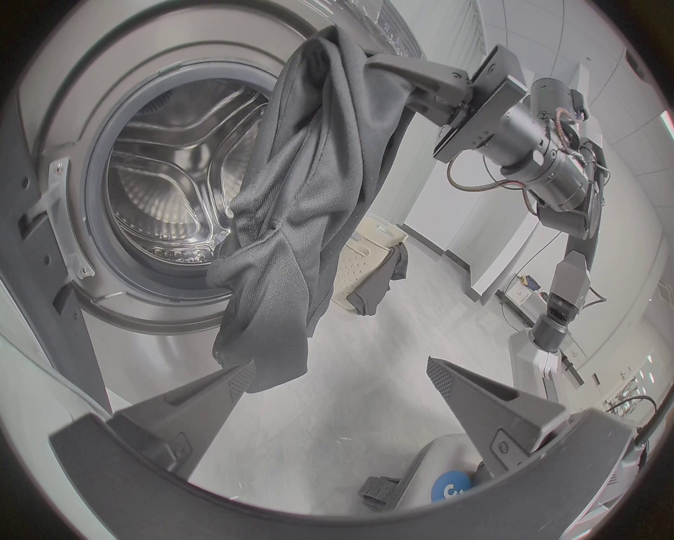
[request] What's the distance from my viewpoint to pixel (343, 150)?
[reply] 9.7 centimetres.
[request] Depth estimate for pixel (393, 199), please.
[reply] 182.3 centimetres.
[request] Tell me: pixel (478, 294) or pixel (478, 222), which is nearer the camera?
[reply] Pixel (478, 294).
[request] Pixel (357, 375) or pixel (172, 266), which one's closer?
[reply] Pixel (172, 266).
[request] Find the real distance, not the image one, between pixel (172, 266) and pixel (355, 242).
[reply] 55.6 centimetres.
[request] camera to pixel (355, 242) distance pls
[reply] 66.5 centimetres.
